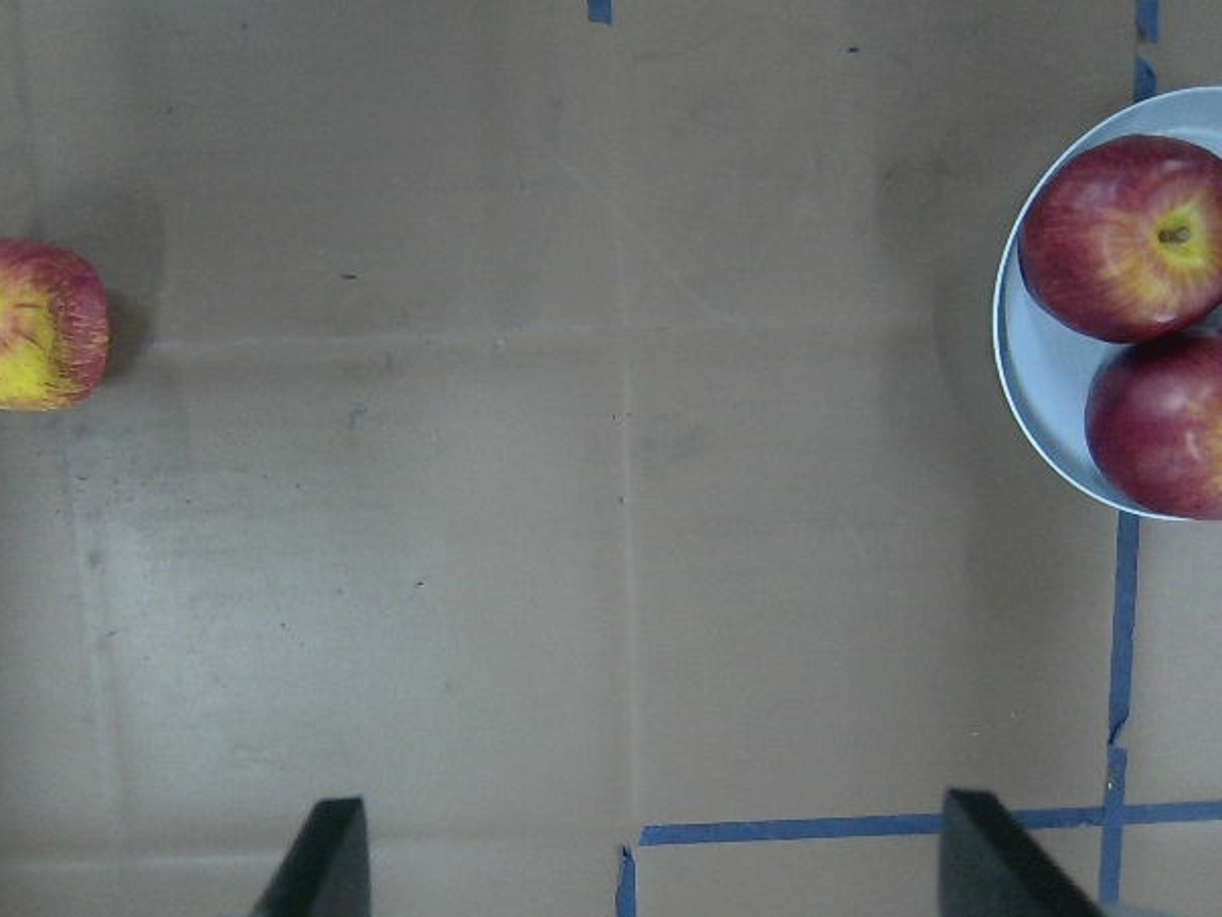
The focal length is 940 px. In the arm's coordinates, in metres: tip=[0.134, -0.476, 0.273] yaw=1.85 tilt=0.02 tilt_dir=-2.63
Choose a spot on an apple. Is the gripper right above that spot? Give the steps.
Apple: pixel (15, 322)
Spot straight below the gripper: (609, 558)
Gap right in the picture ≈ -0.224 m
Gap up in the picture ≈ 0.106 m
Picture right, in the arm's axes = (cos(yaw), sin(yaw)) = (cos(1.85), sin(1.85)) = (-0.276, 0.961)
Picture up, in the arm's axes = (-sin(yaw), cos(yaw)) = (-0.961, -0.276)
Move = gap right × picture right + gap up × picture up = -0.224 × (-0.276, 0.961) + 0.106 × (-0.961, -0.276) = (-0.040, -0.245) m
New position = tip + move = (0.134, -0.476) + (-0.040, -0.245) = (0.094, -0.721) m
Distance to move = √((-0.040)² + (-0.245)²) = 0.248 m
Lined up (within 0.02 m)? 0.248 ≥ 0.02, so no
